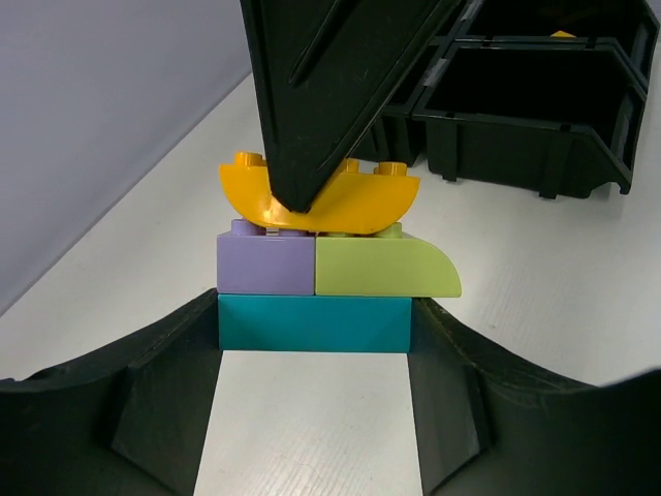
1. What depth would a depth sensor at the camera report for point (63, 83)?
47.1 centimetres
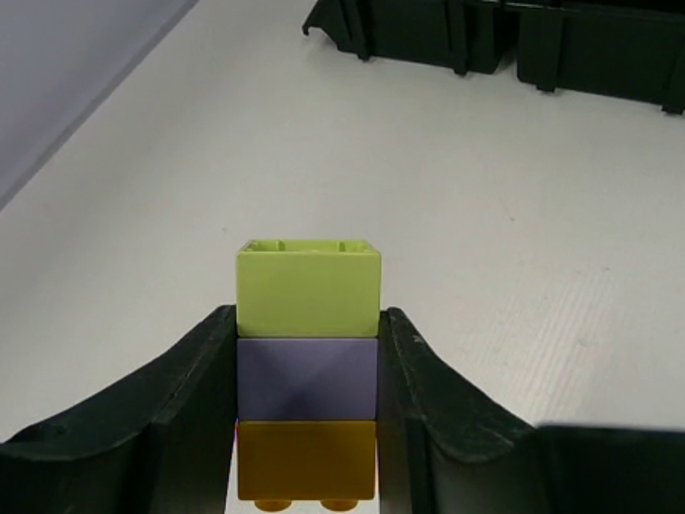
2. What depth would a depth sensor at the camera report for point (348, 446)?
12.9 centimetres
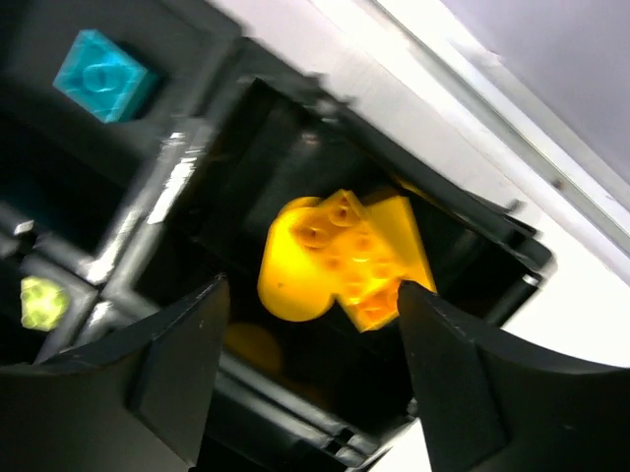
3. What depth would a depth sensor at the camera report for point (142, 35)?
20.3 centimetres
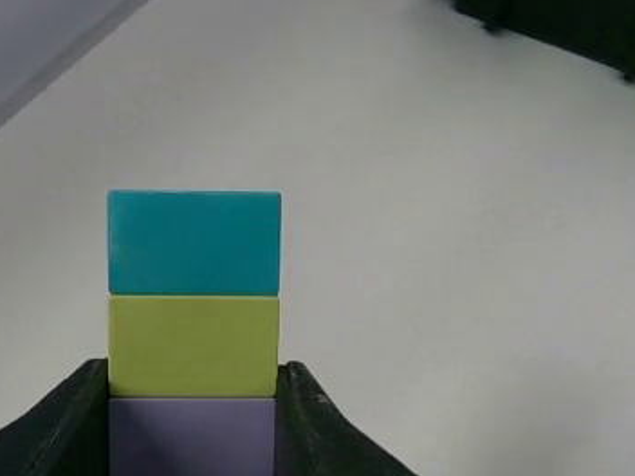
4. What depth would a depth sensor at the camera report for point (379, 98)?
46.2 centimetres
